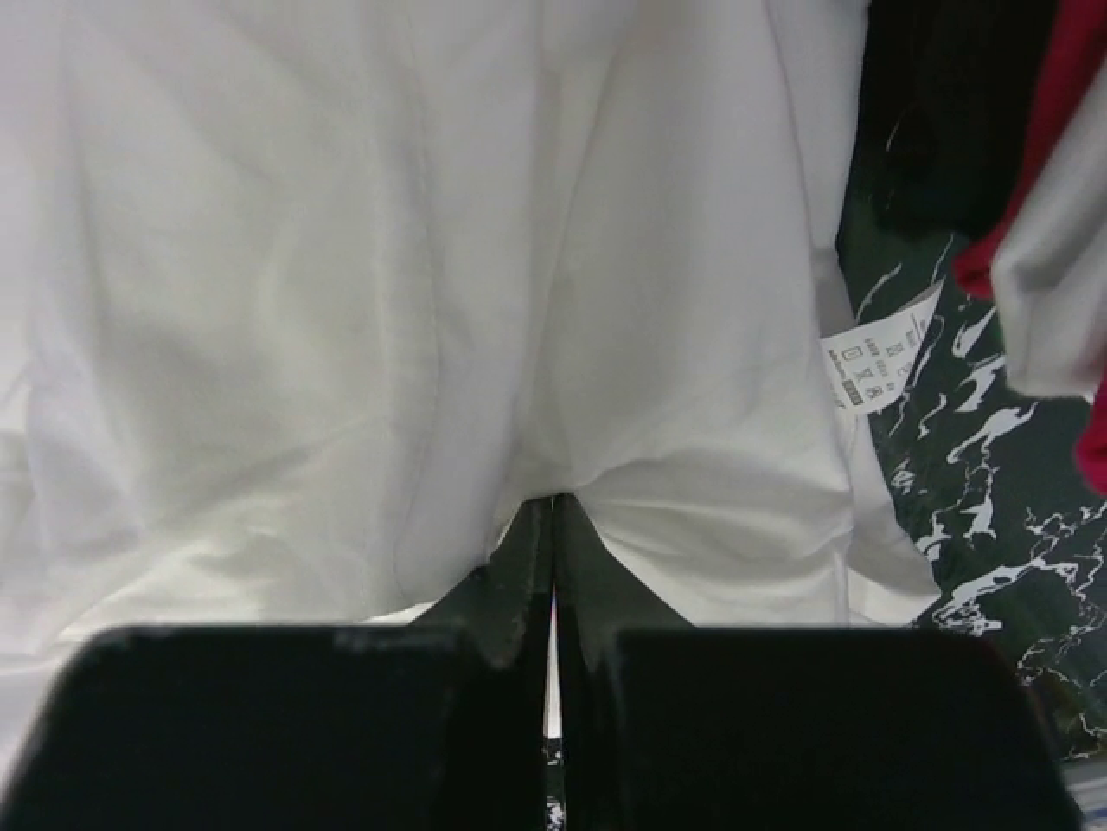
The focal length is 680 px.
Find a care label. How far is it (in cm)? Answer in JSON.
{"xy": [870, 359], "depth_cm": 14.3}
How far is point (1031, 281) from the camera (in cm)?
9.8
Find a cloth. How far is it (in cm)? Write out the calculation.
Pixel: (386, 272)
Edges: (21, 376), (824, 376)
Size in the image = 824 − 21 = 803 px
Physical size ≈ 15.1 cm
Distance = focal length × physical size ÷ size in the image = 680 × 15.1 ÷ 803 = 12.8 cm
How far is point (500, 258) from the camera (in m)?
0.119
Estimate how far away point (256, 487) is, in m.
0.143
